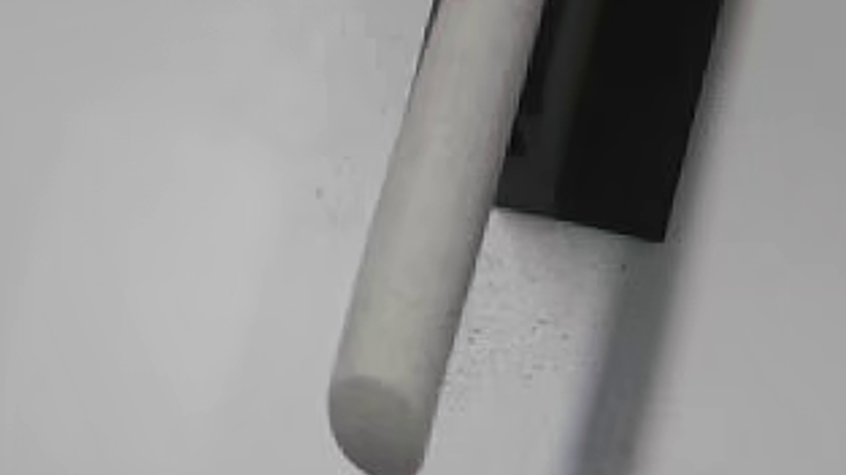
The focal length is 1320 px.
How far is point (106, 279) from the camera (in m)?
0.388
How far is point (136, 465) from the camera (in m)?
0.383
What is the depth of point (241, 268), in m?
0.382
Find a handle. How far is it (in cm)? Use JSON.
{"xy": [425, 233], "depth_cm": 22.6}
